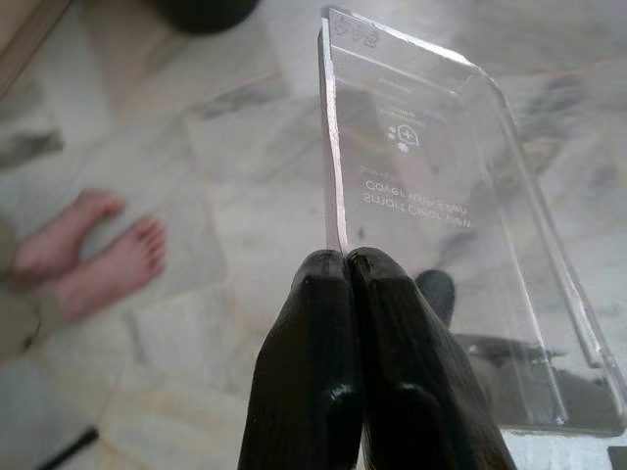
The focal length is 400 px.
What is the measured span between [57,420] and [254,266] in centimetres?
49.9

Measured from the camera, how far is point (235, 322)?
0.656 metres

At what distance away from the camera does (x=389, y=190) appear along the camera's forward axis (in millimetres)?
142

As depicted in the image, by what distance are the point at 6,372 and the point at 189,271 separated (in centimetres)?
46.0

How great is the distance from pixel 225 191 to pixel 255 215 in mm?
71

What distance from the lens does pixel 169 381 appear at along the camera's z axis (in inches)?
26.32

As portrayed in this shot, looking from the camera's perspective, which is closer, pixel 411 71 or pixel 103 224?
pixel 411 71

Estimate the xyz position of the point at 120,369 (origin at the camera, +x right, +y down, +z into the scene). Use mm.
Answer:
(-348, 242, 694)

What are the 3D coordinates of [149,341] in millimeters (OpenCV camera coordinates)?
(-291, 187, 680)

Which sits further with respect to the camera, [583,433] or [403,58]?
[403,58]

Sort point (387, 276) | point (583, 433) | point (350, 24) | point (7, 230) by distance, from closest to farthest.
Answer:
point (387, 276), point (583, 433), point (350, 24), point (7, 230)

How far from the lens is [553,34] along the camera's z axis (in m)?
0.800

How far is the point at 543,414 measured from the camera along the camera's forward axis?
0.111 metres

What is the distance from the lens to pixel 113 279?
653mm

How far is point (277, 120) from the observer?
2.320 ft

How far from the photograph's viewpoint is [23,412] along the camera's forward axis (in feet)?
2.522

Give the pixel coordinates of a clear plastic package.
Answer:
(441, 214)

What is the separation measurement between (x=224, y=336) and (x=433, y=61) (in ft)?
1.906
